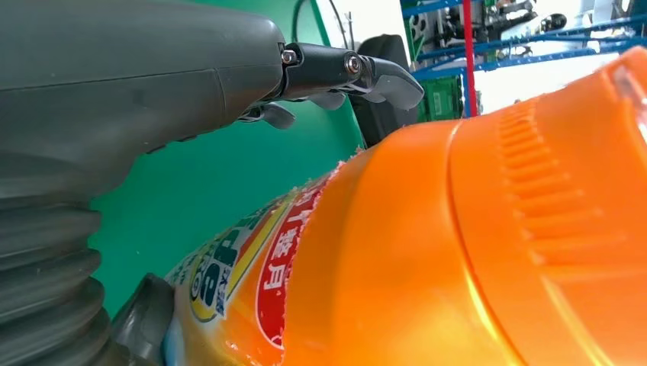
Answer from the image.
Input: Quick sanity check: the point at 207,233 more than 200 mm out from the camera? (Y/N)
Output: Y.
